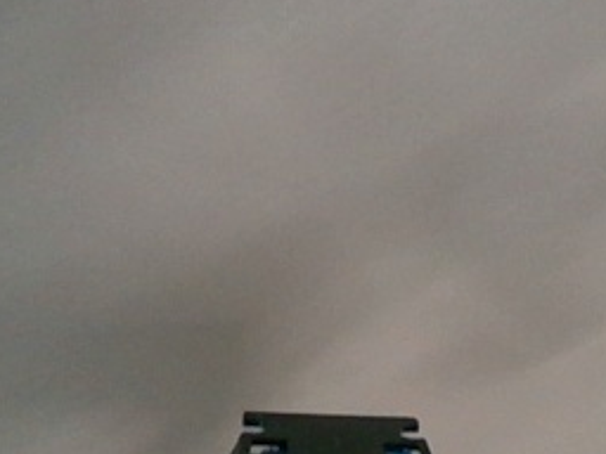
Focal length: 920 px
**Find the distance between the spot at pixel (585,190) and the camera.
(1) 8.5 centimetres (2) 36.0 centimetres (3) 22.2 centimetres (4) 13.7 centimetres**
3

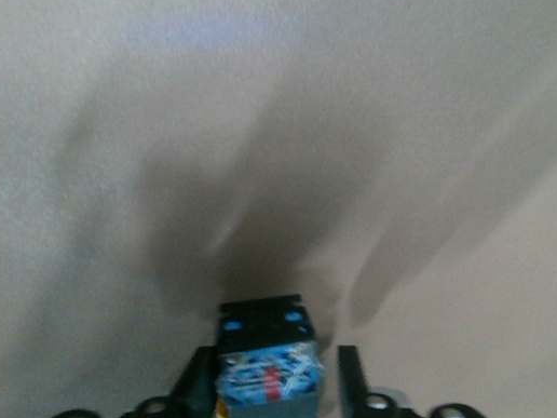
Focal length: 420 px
**Find the distance between the spot at pixel (416,162) and the camera.
(1) 15.2 centimetres (2) 29.4 centimetres (3) 7.8 centimetres**
1

